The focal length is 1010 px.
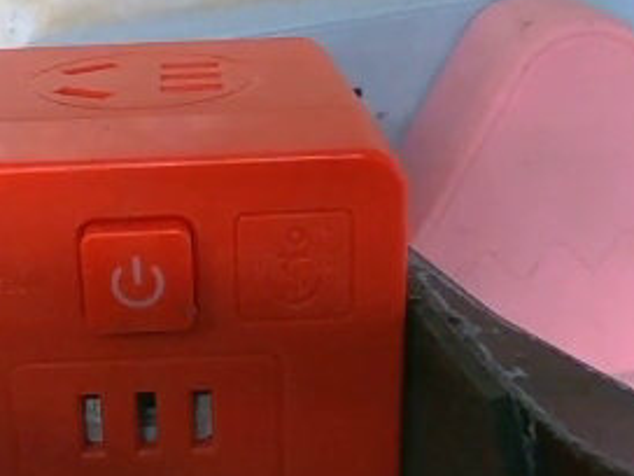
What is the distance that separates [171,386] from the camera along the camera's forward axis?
113mm

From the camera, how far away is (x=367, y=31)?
0.188 meters

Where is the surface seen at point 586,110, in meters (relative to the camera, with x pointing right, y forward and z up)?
(0.043, 0.171, 0.021)

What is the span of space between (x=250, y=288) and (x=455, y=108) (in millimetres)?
76

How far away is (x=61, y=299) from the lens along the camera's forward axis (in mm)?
108

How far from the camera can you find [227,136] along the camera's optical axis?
0.112 meters

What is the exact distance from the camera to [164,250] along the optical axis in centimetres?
10.6

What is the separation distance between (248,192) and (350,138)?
0.013 meters

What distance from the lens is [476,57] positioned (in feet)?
0.579

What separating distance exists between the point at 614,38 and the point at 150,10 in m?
0.095

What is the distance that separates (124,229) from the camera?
10.5 centimetres

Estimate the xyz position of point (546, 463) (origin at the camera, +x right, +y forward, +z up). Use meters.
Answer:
(0.018, 0.086, -0.018)

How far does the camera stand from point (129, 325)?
0.109 metres

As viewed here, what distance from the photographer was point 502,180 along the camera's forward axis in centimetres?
17.1

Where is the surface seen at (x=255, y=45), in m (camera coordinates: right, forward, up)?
(-0.010, 0.156, 0.030)

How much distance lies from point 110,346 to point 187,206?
0.71 inches
